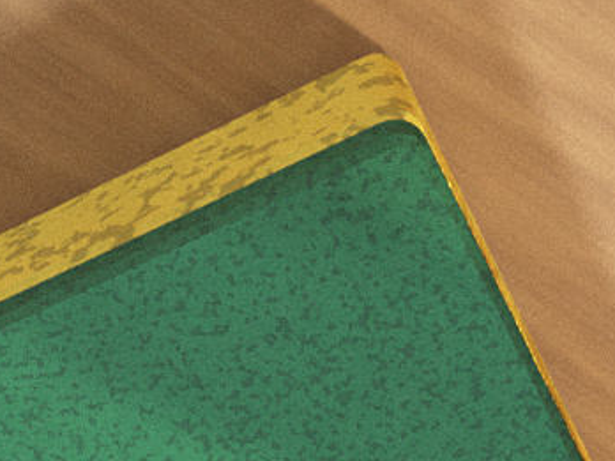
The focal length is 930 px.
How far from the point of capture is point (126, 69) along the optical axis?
0.376 ft

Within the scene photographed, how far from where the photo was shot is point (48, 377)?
100 mm

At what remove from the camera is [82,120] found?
118mm

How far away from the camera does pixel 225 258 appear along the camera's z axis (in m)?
0.094

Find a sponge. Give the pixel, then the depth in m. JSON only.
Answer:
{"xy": [269, 412], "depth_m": 0.103}

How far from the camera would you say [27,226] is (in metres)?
0.120

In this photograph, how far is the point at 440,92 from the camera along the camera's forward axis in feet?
0.383

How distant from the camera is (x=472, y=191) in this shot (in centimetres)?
12.3

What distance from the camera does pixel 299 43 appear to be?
11.4 centimetres
